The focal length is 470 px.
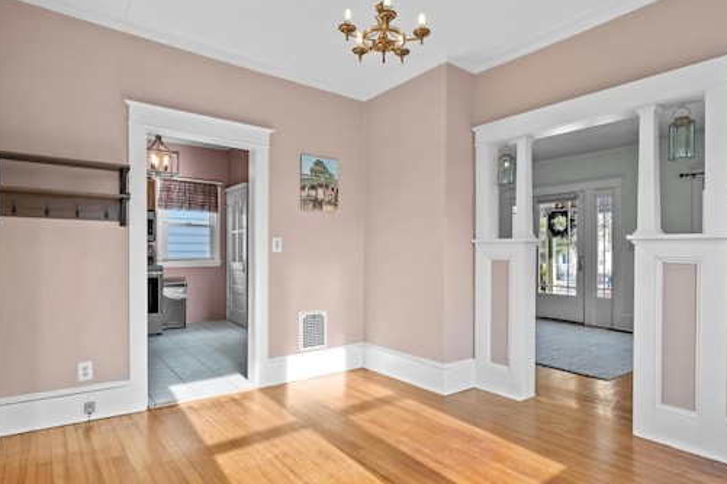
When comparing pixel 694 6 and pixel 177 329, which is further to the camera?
pixel 177 329

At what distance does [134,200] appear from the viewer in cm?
345

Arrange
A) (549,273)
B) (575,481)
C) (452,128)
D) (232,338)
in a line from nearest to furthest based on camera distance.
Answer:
(575,481) < (452,128) < (232,338) < (549,273)

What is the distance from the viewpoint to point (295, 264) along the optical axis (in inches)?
170

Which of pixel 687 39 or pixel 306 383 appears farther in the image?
pixel 306 383

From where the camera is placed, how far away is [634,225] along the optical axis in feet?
22.1

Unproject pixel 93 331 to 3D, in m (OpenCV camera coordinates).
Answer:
(-1.90, 0.63, 3.28)

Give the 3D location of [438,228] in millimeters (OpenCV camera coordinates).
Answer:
(646, -119, 3978)

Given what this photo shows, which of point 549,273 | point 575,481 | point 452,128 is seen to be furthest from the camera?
point 549,273

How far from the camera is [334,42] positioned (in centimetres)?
373

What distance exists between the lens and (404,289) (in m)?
4.34

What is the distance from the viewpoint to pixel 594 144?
260 inches

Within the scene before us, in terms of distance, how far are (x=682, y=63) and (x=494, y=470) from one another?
2718 mm

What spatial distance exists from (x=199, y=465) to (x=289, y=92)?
3147 millimetres

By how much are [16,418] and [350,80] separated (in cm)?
371

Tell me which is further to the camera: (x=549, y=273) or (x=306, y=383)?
(x=549, y=273)

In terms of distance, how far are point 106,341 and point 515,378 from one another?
3.12 m

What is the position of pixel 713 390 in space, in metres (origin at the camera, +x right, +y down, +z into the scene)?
(2.05, 0.87, 2.72)

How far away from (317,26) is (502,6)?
1341 millimetres

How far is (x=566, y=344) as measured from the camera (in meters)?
5.85

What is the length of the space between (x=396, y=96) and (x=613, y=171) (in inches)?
166

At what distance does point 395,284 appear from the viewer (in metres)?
4.44

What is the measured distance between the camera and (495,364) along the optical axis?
156 inches
